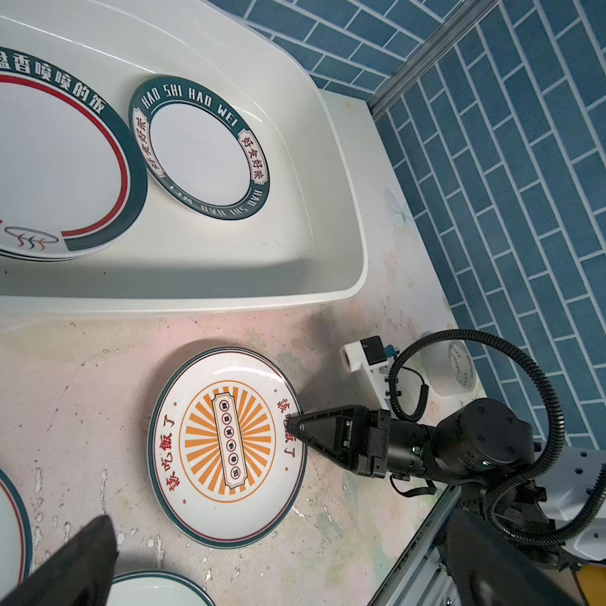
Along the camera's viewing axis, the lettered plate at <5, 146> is 283 mm out.
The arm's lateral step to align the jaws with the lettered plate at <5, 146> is 225 mm to the left.
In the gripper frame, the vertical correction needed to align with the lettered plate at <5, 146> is 90 mm up.
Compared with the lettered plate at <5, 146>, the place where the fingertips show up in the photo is lower.
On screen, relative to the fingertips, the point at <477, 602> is lower.
